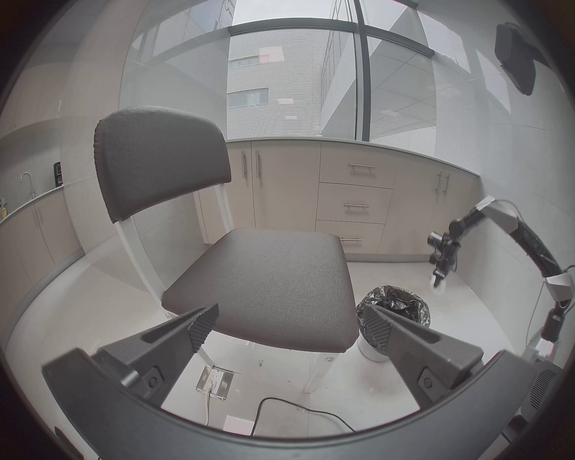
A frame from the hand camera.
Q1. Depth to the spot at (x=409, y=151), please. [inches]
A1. 26.6

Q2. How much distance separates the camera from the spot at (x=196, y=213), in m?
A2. 0.950

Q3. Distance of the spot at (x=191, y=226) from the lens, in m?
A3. 0.901

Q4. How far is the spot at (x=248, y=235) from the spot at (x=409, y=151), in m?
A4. 0.957

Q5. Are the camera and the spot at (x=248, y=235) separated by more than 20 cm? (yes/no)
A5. yes

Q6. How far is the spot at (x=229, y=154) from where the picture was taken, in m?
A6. 0.786

